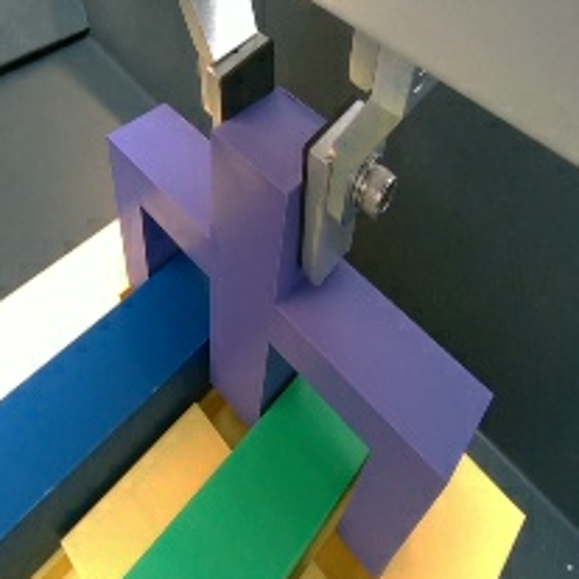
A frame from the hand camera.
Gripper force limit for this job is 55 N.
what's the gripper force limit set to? 55 N
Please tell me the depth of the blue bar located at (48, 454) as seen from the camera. 0.149 meters
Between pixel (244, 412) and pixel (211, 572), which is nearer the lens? pixel (211, 572)
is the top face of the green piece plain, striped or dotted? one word Plain
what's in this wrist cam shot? Two metal gripper fingers are closed around the upright part of a purple block that sits over blue and green bars, with pale yellow pieces below.
